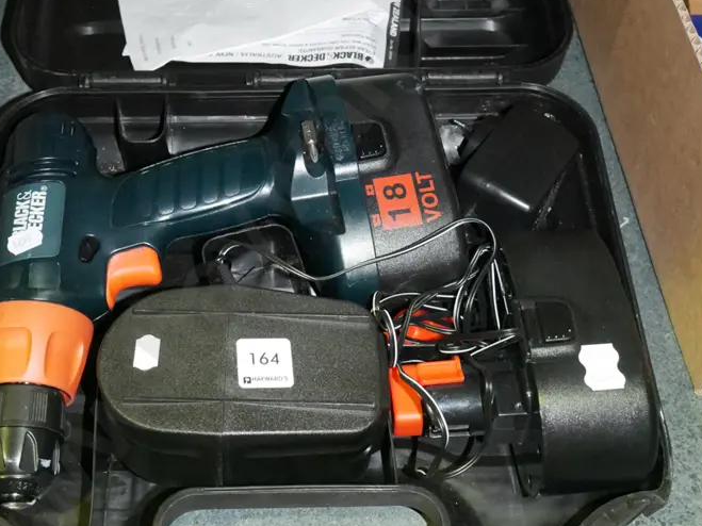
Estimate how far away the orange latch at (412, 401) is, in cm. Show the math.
Edge pixels: (421, 362), (421, 435)
Physical size ≈ 3.7 cm
Size in the image = 435 - 362 = 73 px
Focal length ≈ 1070 px
Distance from the camera = focal length * physical size / size in the image = 1070 * 3.7 / 73 = 54.2 cm
